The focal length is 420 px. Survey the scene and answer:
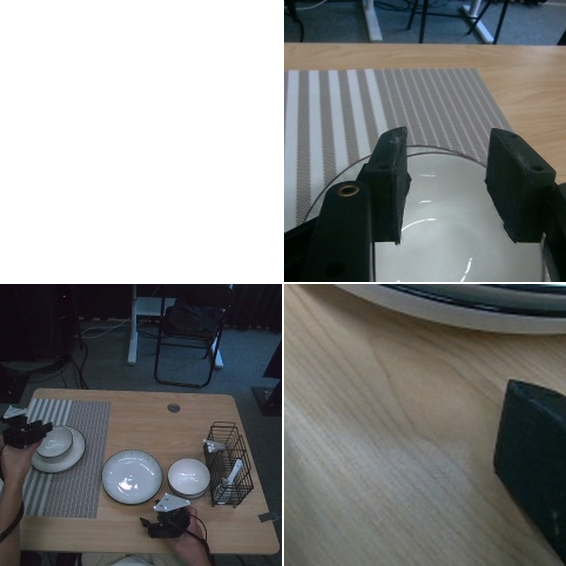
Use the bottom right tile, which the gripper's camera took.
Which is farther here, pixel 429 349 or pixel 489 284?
pixel 429 349

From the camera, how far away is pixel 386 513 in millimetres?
101

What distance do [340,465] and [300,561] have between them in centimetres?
2.4

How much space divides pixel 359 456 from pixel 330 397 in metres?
0.019

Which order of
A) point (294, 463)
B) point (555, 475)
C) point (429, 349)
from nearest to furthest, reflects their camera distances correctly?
point (555, 475), point (294, 463), point (429, 349)

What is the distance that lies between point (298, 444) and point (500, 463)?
5.0 centimetres

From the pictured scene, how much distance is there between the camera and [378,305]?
127mm

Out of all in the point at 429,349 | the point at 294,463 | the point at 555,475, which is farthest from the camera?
the point at 429,349

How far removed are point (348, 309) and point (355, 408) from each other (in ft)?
0.114

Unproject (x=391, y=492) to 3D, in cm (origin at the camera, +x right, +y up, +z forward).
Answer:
(-0.9, -1.6, 10.4)

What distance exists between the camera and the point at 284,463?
10.1 cm

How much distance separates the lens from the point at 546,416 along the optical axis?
3.19 inches

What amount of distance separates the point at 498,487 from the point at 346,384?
0.047 metres

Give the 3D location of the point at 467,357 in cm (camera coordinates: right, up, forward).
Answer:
(1.2, 2.0, 12.5)

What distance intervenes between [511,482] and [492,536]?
1.3cm

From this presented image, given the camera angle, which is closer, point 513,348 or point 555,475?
point 555,475

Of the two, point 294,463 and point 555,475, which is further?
point 294,463

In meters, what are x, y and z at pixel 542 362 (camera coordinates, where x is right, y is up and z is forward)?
(0.033, 0.018, 0.129)

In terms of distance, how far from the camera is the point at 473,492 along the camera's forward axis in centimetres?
10.8

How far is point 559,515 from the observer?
3.12 inches

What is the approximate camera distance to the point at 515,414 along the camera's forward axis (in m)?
0.090

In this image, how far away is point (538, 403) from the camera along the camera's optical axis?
8.4 centimetres

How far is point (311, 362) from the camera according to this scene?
115 mm
